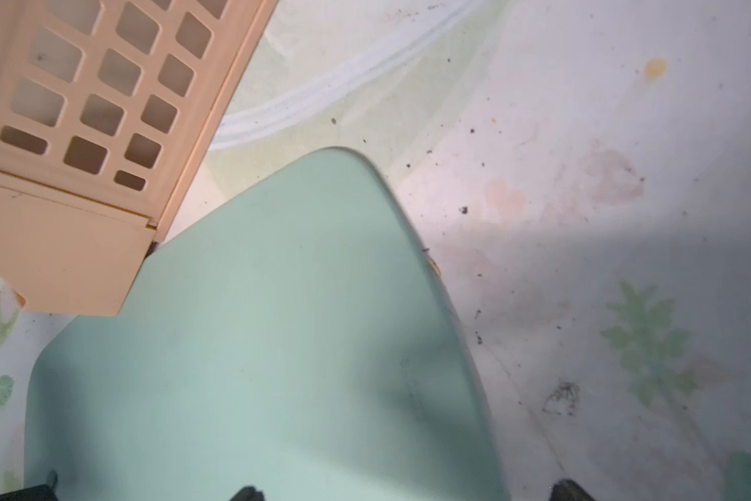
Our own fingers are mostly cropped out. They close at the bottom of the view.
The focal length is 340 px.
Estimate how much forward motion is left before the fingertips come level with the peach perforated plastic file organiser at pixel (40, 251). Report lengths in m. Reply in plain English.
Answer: That'd be 0.095 m.
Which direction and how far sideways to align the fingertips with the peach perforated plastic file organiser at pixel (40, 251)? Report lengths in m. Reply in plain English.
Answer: About 0.180 m to the left, I think.
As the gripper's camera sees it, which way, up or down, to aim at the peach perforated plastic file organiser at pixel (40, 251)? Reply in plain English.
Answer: Shift up, then it points at the peach perforated plastic file organiser at pixel (40, 251).
